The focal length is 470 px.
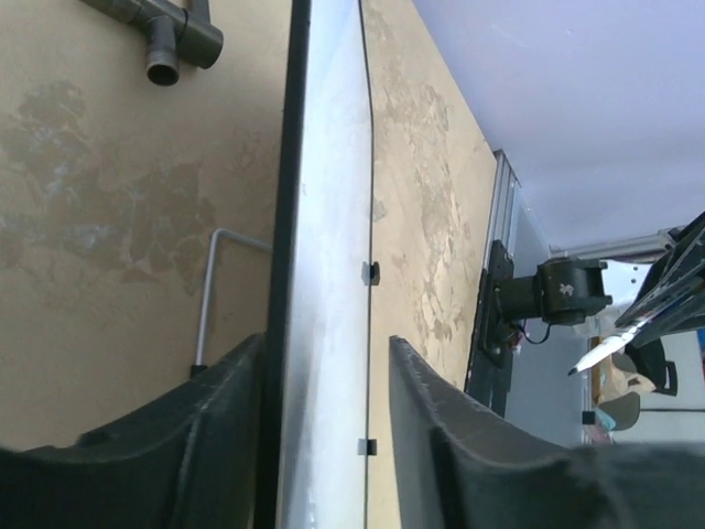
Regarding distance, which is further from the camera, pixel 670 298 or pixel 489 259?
pixel 489 259

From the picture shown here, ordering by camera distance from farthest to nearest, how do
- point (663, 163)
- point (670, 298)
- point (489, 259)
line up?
point (663, 163) → point (489, 259) → point (670, 298)

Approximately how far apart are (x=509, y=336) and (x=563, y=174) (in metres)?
0.355

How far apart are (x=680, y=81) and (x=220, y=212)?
2.323ft

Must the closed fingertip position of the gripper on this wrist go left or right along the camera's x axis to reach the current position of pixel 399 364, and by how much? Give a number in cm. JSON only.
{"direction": "right", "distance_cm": 2.0}

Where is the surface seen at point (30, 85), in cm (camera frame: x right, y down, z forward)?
(-17.4, -9.7, 25.4)

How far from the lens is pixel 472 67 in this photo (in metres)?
0.754

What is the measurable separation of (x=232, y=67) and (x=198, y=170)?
0.101 m

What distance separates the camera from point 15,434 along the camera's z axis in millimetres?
223

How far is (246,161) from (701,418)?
290.0cm

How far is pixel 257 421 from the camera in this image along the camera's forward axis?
0.416 ft

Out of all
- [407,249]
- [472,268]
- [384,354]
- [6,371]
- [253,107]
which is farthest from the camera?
[472,268]

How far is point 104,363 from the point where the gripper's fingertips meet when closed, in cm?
17.5

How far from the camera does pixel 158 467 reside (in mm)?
62

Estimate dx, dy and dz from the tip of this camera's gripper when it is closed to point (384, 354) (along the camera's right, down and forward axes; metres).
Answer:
(0.041, 0.065, 0.332)

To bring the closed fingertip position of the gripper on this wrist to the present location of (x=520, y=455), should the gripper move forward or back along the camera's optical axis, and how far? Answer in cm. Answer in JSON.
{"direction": "back", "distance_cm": 8.2}

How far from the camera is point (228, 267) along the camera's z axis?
0.340 m

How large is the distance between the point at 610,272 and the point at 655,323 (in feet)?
1.066

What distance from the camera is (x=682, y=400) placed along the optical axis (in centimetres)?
244.8

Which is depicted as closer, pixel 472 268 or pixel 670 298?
pixel 670 298

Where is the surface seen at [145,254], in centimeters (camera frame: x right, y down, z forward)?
(-12.8, -0.7, 29.2)

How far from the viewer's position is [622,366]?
5.279 ft

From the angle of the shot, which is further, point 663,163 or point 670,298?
point 663,163

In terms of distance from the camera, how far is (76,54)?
0.277 m

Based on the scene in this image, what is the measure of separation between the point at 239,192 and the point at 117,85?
106mm

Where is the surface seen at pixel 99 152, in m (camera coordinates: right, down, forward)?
(-0.150, -0.066, 0.279)

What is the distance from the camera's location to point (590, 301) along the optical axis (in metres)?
0.606
